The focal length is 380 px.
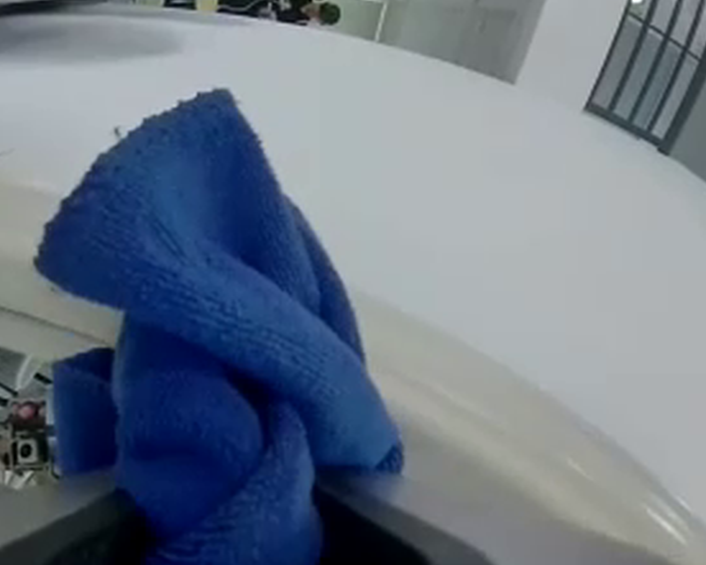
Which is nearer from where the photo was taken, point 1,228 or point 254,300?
point 254,300

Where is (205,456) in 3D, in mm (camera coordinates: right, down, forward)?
(-28, 36, 71)

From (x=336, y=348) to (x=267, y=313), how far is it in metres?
0.021

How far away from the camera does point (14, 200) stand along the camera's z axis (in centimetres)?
12.1

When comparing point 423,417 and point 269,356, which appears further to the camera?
point 423,417

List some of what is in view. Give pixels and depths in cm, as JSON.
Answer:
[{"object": "cloth", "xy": [223, 382], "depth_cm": 7.8}]

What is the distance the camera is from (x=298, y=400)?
0.085 metres

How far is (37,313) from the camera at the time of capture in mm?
115

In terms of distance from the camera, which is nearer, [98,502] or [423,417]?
[98,502]

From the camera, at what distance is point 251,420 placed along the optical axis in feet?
0.256

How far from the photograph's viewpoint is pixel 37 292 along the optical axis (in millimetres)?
111

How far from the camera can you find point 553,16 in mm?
1775

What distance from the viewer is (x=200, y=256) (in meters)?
0.079

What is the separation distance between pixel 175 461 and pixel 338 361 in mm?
44

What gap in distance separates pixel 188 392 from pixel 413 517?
5.3cm

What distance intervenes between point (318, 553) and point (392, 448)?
0.035 metres

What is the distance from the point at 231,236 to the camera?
92 millimetres

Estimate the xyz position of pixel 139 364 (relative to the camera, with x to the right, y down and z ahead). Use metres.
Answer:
(-0.046, 0.019, 0.075)
